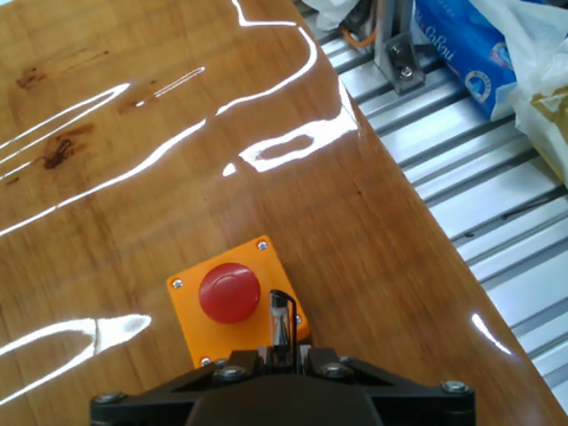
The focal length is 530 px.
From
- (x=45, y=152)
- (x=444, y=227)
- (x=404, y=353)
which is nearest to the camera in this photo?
(x=404, y=353)

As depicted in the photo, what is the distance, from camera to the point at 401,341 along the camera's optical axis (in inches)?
15.69

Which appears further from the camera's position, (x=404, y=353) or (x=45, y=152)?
(x=45, y=152)

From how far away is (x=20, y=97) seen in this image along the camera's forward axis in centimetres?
53.5

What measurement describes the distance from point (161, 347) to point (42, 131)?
0.247 metres

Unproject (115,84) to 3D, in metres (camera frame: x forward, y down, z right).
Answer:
(0.529, -0.126, -0.166)

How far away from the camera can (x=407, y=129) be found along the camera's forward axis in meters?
0.474

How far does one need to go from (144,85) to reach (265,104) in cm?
12.3

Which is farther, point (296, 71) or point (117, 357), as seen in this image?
point (296, 71)

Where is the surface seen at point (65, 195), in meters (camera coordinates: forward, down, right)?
(0.483, -0.015, -0.195)

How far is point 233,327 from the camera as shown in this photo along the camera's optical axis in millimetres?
349

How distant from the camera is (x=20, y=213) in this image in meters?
0.480

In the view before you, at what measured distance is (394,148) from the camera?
18.43 inches

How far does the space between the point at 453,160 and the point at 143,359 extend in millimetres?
302

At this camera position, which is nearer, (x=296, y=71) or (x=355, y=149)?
(x=355, y=149)

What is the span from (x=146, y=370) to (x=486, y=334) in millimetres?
257

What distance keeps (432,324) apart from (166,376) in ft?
0.670

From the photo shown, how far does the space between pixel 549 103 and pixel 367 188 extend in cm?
15.3

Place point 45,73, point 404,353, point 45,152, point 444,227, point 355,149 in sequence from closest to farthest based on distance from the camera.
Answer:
point 404,353 < point 444,227 < point 355,149 < point 45,152 < point 45,73

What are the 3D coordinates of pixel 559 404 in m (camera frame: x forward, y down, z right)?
(0.371, 0.133, 0.191)

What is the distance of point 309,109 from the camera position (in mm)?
491

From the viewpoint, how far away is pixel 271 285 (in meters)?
0.358

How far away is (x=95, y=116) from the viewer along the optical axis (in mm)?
515
